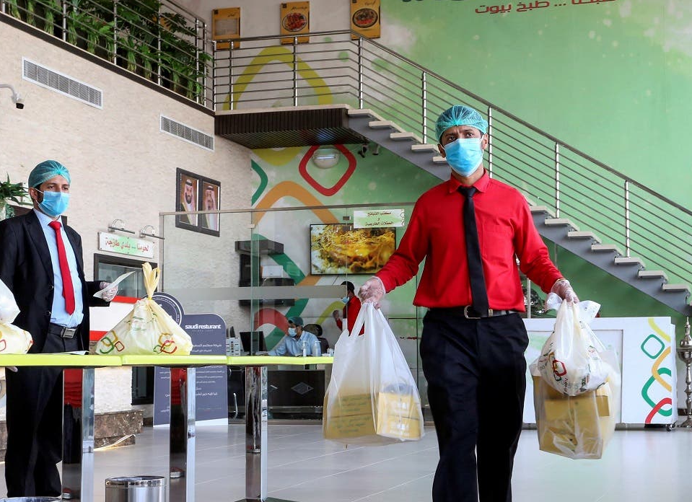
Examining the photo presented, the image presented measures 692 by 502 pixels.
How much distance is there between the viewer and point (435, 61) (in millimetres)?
13233

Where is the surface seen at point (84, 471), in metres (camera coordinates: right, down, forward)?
(-0.84, 0.71, 3.24)

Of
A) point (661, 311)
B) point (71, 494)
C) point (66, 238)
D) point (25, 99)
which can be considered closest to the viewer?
point (71, 494)

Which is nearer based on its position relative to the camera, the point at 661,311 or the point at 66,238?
the point at 66,238

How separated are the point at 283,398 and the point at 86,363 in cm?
767

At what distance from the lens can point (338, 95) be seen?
525 inches

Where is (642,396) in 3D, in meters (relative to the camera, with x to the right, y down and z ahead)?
(2.80, 1.38, 9.67)

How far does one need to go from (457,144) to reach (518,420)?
965 mm

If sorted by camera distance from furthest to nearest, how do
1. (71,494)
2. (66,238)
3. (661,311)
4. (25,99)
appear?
(661,311) > (25,99) > (66,238) > (71,494)

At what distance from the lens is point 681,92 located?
492 inches

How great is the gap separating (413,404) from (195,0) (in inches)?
452

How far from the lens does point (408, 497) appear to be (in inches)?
199

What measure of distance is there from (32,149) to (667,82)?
764cm

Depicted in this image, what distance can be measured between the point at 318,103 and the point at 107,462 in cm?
758

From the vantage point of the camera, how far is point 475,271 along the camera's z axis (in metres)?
3.38

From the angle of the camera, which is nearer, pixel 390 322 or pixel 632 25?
pixel 390 322

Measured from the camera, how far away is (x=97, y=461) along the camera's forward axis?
672 centimetres

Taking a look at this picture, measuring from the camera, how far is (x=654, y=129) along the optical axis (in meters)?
12.6

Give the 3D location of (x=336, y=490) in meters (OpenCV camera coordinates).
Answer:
(-0.05, 1.25, 5.30)

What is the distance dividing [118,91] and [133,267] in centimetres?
186

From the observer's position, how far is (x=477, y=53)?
1313cm

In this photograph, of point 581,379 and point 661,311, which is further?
point 661,311

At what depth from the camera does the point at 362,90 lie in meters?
13.3
